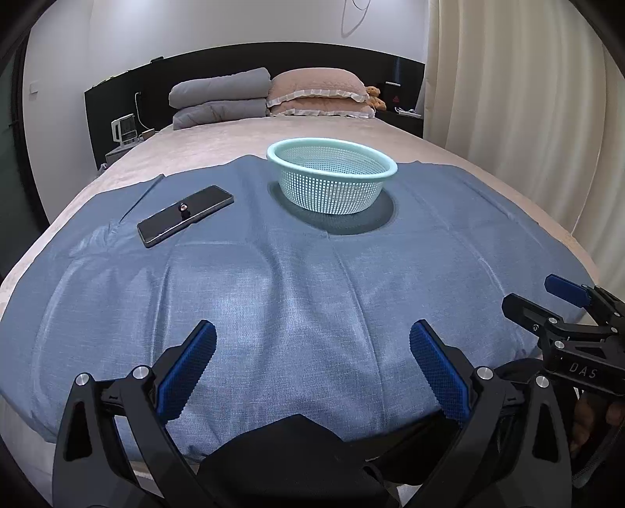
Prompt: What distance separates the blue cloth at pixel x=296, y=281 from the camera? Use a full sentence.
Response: The camera sees the blue cloth at pixel x=296, y=281 at a depth of 0.249 m.

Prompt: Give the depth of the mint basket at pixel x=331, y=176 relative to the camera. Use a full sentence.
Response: The distance from the camera to the mint basket at pixel x=331, y=176 is 0.283 m.

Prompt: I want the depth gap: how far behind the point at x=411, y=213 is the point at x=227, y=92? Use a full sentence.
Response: How much farther the point at x=227, y=92 is than the point at x=411, y=213 from the camera: 0.739 m.

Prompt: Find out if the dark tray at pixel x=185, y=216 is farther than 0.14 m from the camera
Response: Yep

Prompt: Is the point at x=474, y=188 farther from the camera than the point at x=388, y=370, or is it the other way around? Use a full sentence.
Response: Comparing how far the point at x=474, y=188 and the point at x=388, y=370 are from the camera, the farther is the point at x=474, y=188.

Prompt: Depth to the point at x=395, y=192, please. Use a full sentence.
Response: The point at x=395, y=192 lies at roughly 0.438 m from the camera.

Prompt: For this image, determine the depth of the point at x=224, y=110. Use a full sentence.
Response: Looking through the camera, the point at x=224, y=110 is about 1.170 m away.

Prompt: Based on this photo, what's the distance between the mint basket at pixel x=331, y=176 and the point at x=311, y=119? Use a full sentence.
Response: As the crow flies, the mint basket at pixel x=331, y=176 to the point at x=311, y=119 is 1.074 m.

